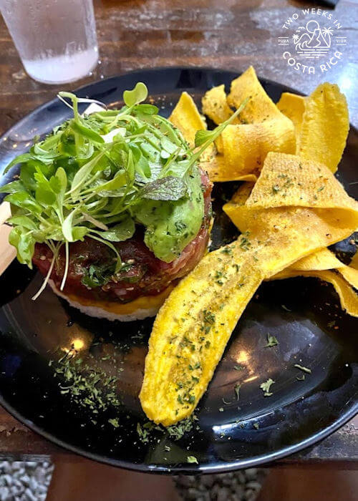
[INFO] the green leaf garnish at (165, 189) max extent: 0.029 m
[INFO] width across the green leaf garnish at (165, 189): 0.015 m
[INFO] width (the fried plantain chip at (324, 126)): 0.036 m
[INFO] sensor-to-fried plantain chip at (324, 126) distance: 0.532 m
